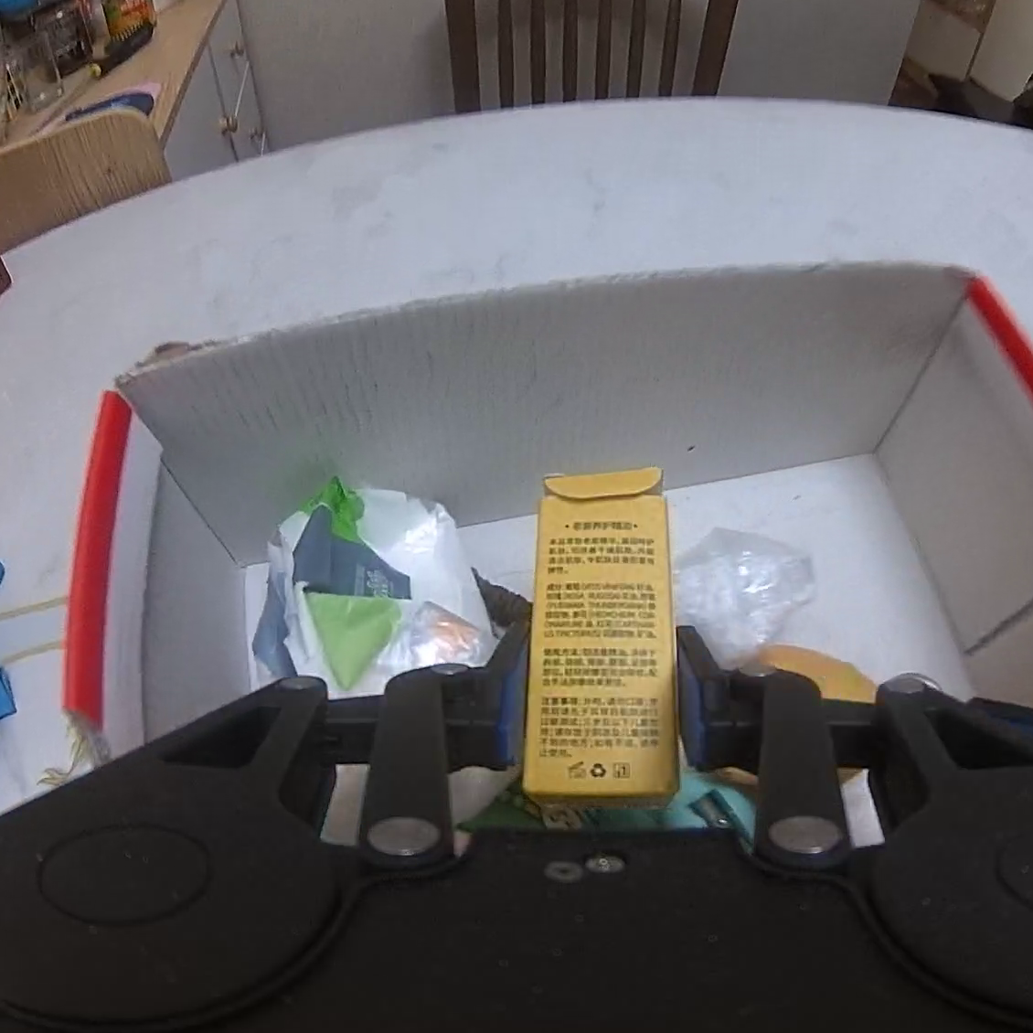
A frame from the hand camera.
Q1. The yellow carton located at (603, 659) stays put; to reach it, must the plastic bag located at (736, 585) move farther from the camera or closer to it?
A1. closer

Q2. Suppose the fingers open to 60 mm. Is the yellow carton located at (603, 659) narrow enough to slip between them?
A2. Yes

